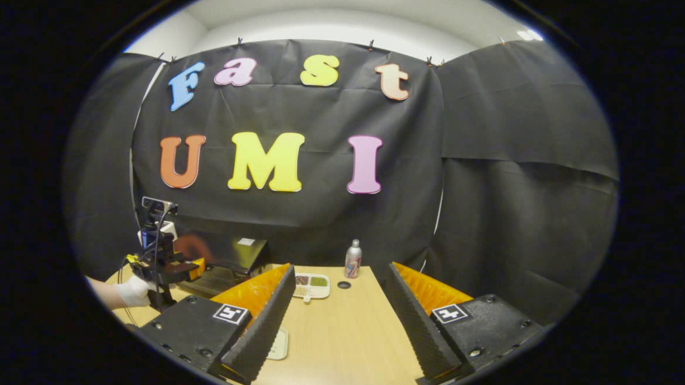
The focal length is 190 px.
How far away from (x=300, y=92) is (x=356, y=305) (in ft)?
3.625

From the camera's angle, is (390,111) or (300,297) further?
(390,111)

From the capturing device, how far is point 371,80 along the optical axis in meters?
0.892

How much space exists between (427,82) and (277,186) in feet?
3.789

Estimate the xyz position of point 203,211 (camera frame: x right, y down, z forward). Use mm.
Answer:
(-687, 102, 731)

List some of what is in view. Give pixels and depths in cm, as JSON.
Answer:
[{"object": "light wooden bench", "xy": [343, 336], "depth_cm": 38.0}]

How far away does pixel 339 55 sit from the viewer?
2.790 ft

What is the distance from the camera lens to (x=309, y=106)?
836 mm

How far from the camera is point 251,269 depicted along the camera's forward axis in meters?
0.429

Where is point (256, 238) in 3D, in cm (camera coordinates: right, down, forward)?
(-41.5, 24.9, 80.9)

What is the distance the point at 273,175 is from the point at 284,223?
0.834 ft

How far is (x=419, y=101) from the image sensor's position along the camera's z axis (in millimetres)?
905

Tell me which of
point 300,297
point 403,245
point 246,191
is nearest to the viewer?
point 300,297

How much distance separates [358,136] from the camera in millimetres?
841

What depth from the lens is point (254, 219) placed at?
0.798m

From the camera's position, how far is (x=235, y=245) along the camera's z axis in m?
0.539

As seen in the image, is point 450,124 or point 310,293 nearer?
point 310,293

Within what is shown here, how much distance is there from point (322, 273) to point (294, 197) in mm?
405
